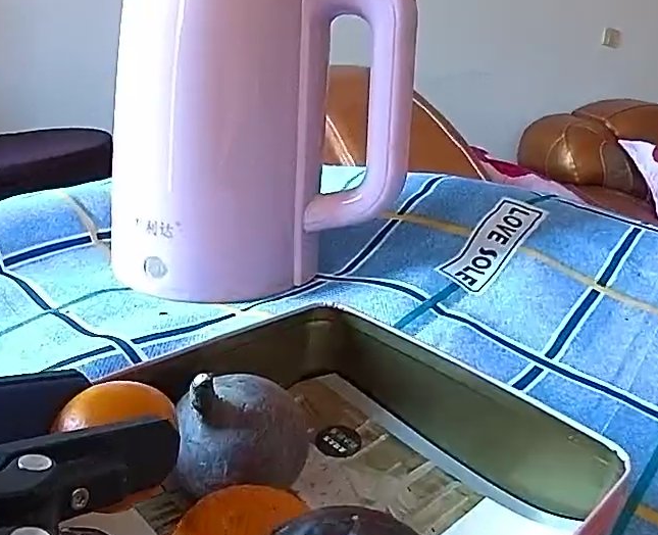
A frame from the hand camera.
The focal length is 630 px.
Compare the depth of the spot at pixel <444, 168> and the spot at pixel <223, 242>. Which is farther?
Answer:
the spot at pixel <444, 168>
Pick the farther one: the spot at pixel <477, 114> or the spot at pixel <174, 430>.
Answer:
the spot at pixel <477, 114>
30 inches — is the spot at pixel <197, 91> closer than that to the camera? (yes/no)
Answer:
yes
Checking: how far is the spot at pixel <288, 198> from my camera right now?
Answer:
about 14.8 inches
From the camera's point of view, is the spot at pixel <191, 461> more than 10 inches away? (yes/no)
Answer:
no
